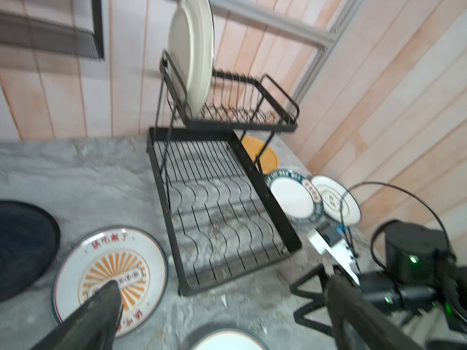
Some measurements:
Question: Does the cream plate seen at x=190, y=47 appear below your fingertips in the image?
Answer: no

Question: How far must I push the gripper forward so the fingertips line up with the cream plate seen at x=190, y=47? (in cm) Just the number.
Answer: 28.3

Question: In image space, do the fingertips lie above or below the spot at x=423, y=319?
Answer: above

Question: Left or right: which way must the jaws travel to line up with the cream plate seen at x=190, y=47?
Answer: left

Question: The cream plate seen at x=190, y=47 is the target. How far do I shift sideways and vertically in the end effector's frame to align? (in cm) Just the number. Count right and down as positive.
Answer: (-4.2, -10.3)

